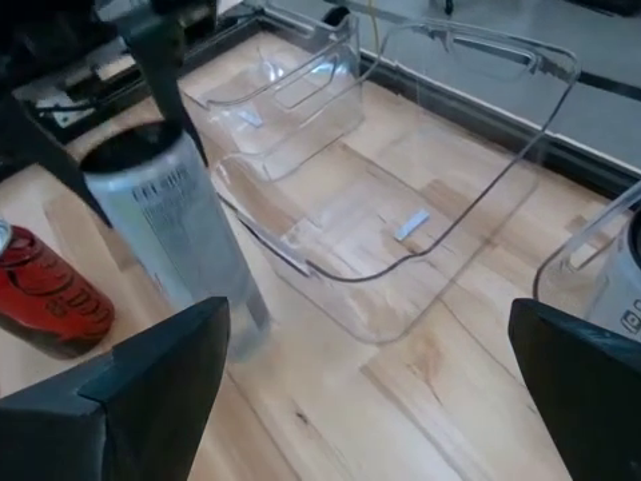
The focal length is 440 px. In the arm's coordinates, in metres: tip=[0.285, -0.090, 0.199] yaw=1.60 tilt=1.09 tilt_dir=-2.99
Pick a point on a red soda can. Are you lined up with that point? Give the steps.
Red soda can: pixel (4, 274)
Where the gripper would land if it went straight down: below the picture
Gap right in the picture ≈ -0.261 m
Gap up in the picture ≈ 0.117 m
Picture right, in the arm's axes = (cos(yaw), sin(yaw)) = (cos(1.60), sin(1.60)) = (-0.029, 1.000)
Picture up, in the arm's axes = (-sin(yaw), cos(yaw)) = (-1.000, -0.029)
Move = gap right × picture right + gap up × picture up = -0.261 × (-0.029, 1.000) + 0.117 × (-1.000, -0.029) = (-0.109, -0.264) m
Target = tip + move = (0.285, -0.090) + (-0.109, -0.264) = (0.176, -0.354) m
Distance to move = √((-0.109)² + (-0.264)²) = 0.286 m
Lined up (within 0.02 m)? 0.286 ≥ 0.02, so no
